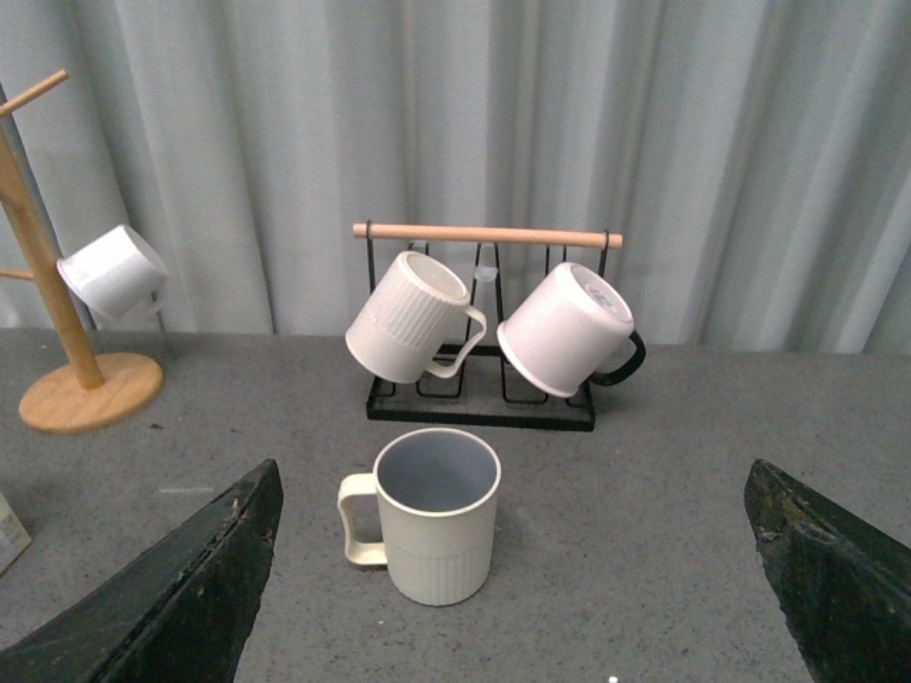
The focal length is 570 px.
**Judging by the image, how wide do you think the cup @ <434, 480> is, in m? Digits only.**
0.103

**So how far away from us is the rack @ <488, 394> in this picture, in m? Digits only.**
0.604

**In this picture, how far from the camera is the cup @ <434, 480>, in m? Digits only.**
0.429

